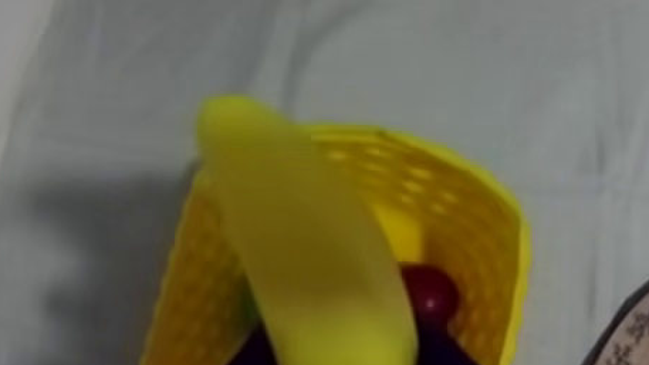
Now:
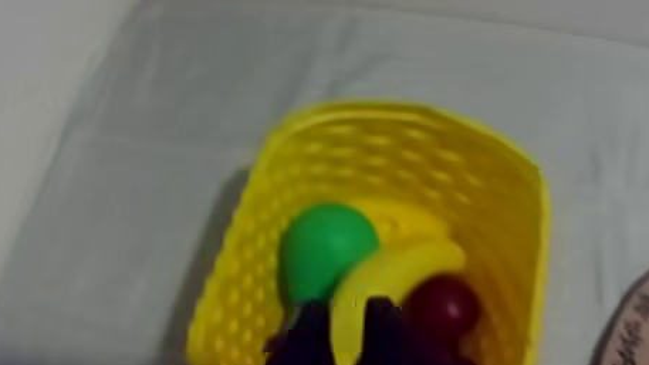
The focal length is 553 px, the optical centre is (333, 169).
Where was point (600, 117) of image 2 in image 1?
[611, 84]
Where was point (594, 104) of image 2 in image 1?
[606, 67]
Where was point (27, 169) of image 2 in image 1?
out of view
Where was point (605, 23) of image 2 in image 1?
out of view
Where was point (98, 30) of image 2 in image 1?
out of view
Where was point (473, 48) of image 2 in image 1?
out of view
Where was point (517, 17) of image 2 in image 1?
out of view
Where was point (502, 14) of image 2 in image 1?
out of view
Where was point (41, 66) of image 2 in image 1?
out of view
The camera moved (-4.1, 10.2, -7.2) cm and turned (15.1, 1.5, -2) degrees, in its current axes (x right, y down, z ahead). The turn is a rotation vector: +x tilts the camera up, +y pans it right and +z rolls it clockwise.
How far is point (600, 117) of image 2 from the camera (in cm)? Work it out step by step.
Same point in image 1: (611, 84)
Lens distortion: too large to triangulate
Depth by eye ≈ 50.8 cm
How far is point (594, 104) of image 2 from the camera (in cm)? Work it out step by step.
Same point in image 1: (606, 67)
Lens distortion: too large to triangulate
Depth by eye ≈ 51.7 cm
